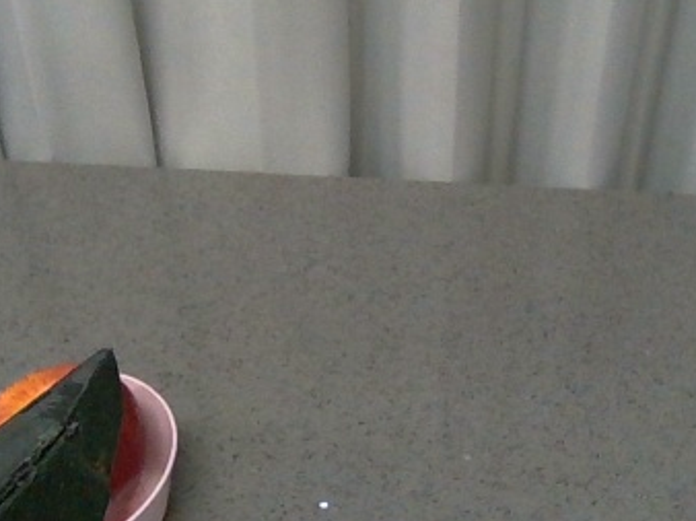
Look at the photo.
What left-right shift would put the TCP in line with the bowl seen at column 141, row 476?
Left by 13 centimeters
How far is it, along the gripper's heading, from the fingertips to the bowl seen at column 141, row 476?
Approx. 21 centimeters
